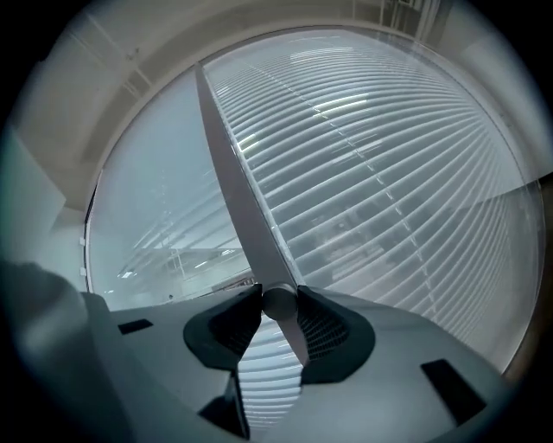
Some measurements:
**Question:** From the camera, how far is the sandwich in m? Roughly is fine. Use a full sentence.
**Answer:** This photo doesn't show any sandwich.

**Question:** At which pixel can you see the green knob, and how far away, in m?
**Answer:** There isn't a green knob in this view.

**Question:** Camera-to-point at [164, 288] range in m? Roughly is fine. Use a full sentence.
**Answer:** The camera is separated from the point at [164, 288] by 0.17 meters.

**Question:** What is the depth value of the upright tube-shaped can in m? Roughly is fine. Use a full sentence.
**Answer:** The camera can't see the upright tube-shaped can from here.

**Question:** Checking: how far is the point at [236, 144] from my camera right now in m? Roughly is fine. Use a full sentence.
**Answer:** From where the picture was taken, the point at [236, 144] is about 0.16 meters away.

